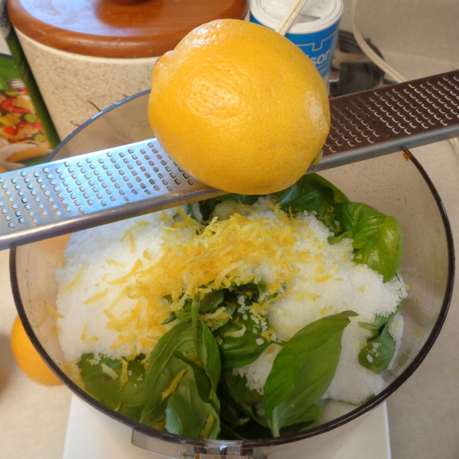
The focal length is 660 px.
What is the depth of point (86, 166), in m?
0.316
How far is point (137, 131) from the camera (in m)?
0.411
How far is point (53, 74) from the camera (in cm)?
42.6
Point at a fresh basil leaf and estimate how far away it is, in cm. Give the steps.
Location: (303, 371)
Endpoints: (271, 431), (346, 310)
Span in the image = sqrt((346 - 271)^2 + (431 - 310)^2) = 142 px
True span: about 6.4 cm
Depth = focal length * true span / span in the image = 660 * 6.4 / 142 = 29.7 cm
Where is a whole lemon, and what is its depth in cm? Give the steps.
Location: (239, 107)
Endpoints: (160, 58), (316, 155)
Span in the image = sqrt((316 - 160)^2 + (155 - 58)^2) = 184 px
True span: about 7.3 cm
Depth = focal length * true span / span in the image = 660 * 7.3 / 184 = 26.2 cm
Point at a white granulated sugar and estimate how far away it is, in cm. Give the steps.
Location: (287, 313)
Endpoints: (55, 275), (394, 308)
Span in the image = sqrt((394 - 55)^2 + (308 - 275)^2) = 341 px
True span: about 17.5 cm
Depth = focal length * true span / span in the image = 660 * 17.5 / 341 = 33.9 cm
